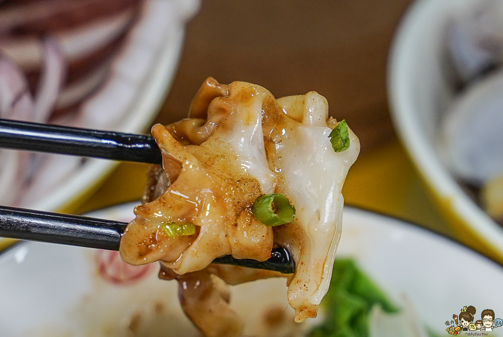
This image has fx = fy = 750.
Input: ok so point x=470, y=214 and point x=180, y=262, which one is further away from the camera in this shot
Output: Point x=470, y=214 is farther.
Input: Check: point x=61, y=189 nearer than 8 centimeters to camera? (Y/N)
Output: N.
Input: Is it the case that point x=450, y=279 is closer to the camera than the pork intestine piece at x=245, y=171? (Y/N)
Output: N.
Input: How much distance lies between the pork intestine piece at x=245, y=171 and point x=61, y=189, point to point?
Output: About 7.5 centimeters apart.
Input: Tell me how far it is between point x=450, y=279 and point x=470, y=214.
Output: 3.4 centimeters or so.
